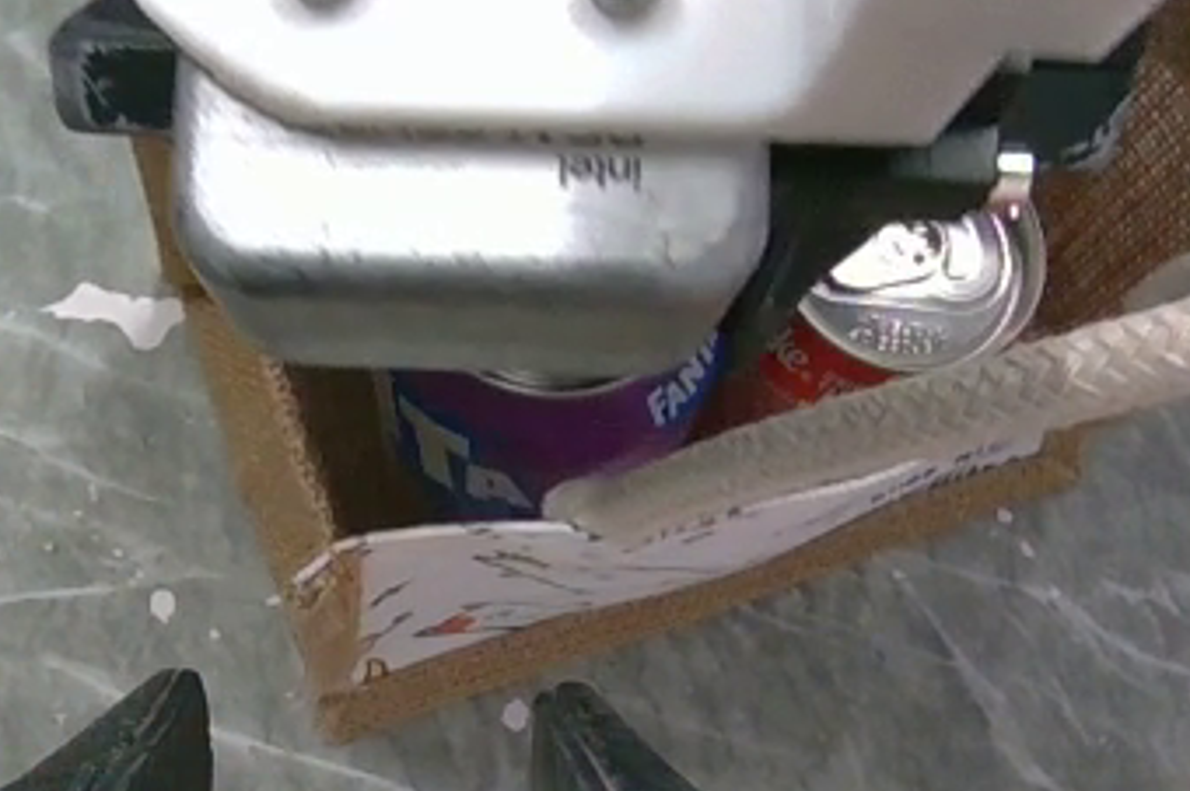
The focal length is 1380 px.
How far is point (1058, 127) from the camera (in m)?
0.10
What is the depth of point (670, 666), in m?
0.36
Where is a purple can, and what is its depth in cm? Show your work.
Location: (484, 442)
Endpoints: (399, 452), (698, 416)
Span in pixels = sqrt((698 - 399)^2 + (452 - 416)^2) = 301 px
Physical span ≈ 5.5 cm
Distance = focal length * physical span / span in pixels = 1380 * 5.5 / 301 = 25.2 cm
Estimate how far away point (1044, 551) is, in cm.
37.1
